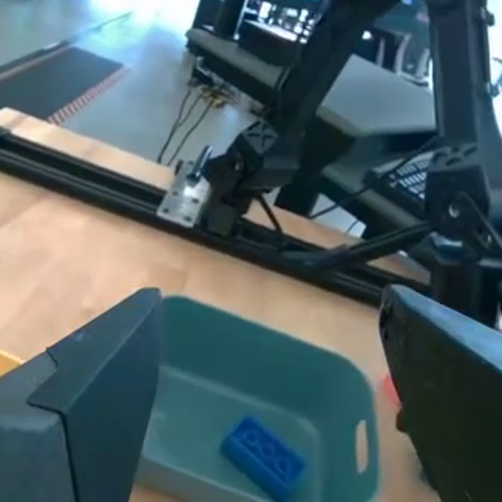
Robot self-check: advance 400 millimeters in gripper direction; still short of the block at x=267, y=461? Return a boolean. false
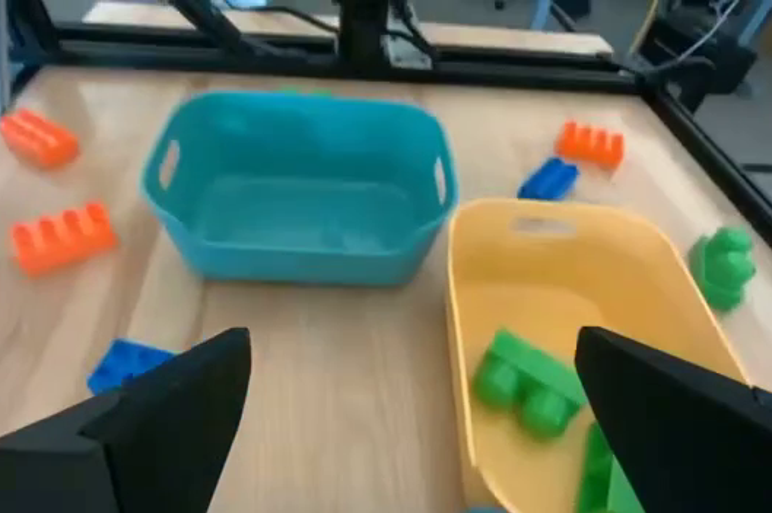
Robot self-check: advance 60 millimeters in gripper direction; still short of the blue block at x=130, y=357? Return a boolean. true
